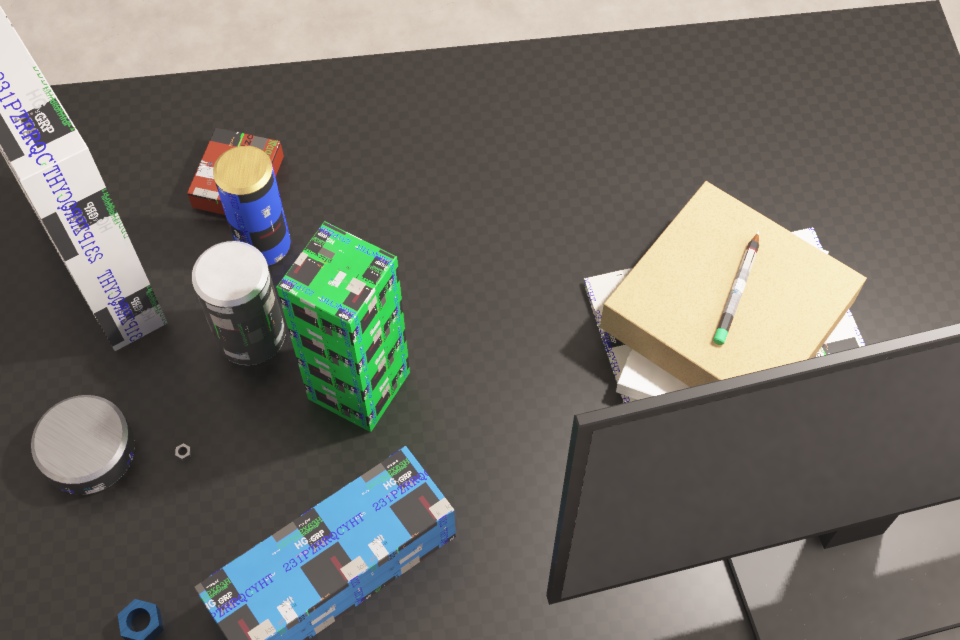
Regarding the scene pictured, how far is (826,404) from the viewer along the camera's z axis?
770 millimetres

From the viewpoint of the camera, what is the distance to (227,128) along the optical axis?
1343mm

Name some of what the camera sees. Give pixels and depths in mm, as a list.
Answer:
- box (71, 197): 1017 mm

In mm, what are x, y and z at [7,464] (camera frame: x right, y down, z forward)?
(-426, 130, 1168)

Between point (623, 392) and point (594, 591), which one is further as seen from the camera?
point (623, 392)

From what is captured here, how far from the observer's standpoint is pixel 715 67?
54.34 inches

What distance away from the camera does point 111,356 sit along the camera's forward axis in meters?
1.219

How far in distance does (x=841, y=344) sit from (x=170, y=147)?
697 mm

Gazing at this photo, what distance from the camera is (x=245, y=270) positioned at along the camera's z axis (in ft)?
3.680

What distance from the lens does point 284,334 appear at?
122.0cm

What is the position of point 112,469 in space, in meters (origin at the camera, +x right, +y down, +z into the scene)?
(-0.322, 0.131, 1.136)

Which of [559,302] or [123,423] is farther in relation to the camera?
[559,302]

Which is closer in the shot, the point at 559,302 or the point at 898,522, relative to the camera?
the point at 898,522

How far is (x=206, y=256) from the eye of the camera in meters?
1.128

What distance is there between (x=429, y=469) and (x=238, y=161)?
1.067 feet

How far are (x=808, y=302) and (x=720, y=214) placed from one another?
0.117 metres

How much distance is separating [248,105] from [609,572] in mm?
660

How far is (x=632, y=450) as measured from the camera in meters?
0.754
